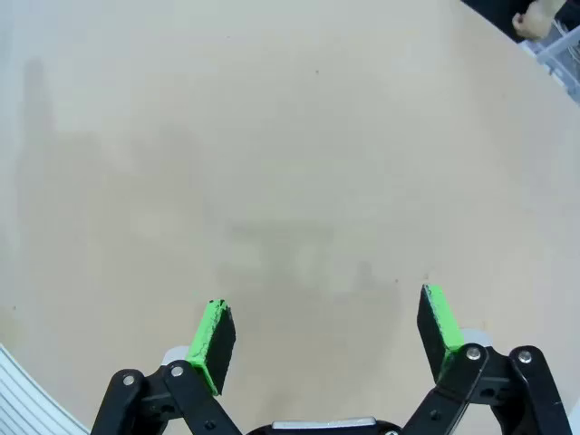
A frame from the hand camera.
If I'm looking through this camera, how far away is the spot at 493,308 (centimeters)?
26.5 centimetres
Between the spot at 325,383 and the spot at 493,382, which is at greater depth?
the spot at 325,383
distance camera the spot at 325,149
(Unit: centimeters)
26.3 centimetres
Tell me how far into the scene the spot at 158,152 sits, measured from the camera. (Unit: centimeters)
24.7 centimetres
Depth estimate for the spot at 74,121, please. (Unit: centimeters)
24.2 centimetres
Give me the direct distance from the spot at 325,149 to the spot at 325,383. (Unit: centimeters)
18.8 centimetres
